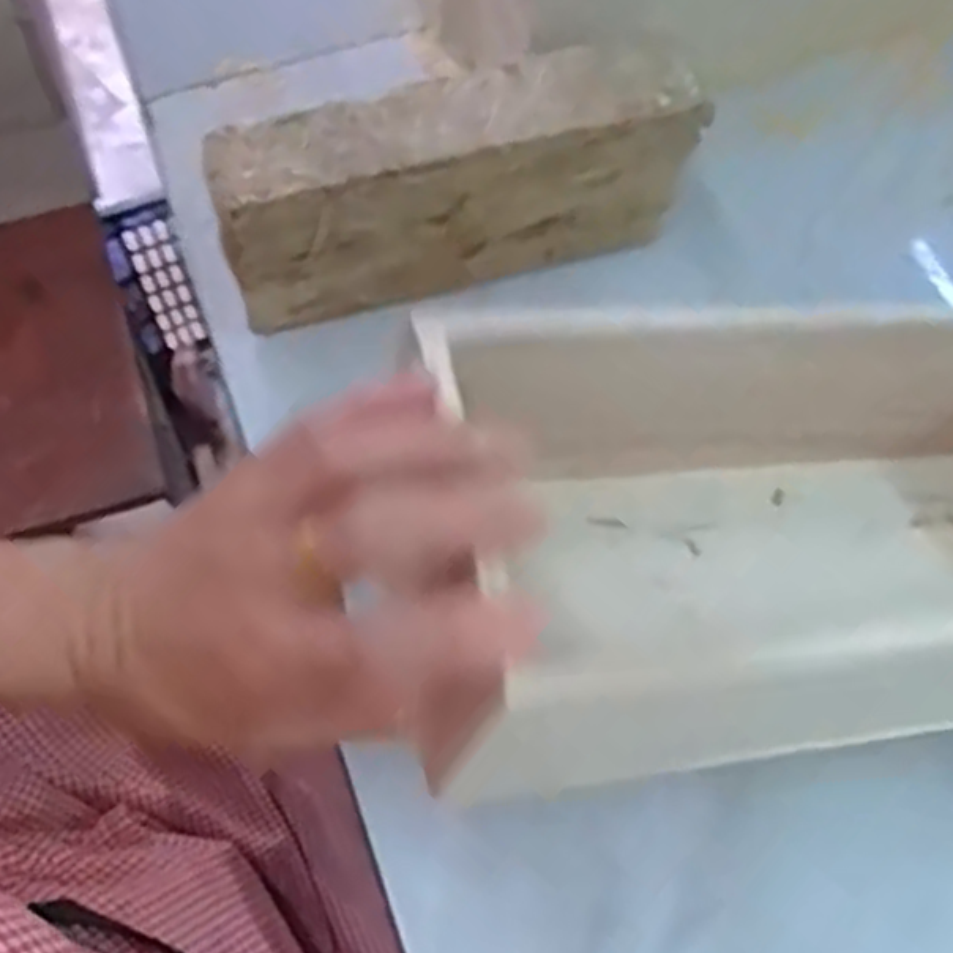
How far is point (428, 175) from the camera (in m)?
0.46
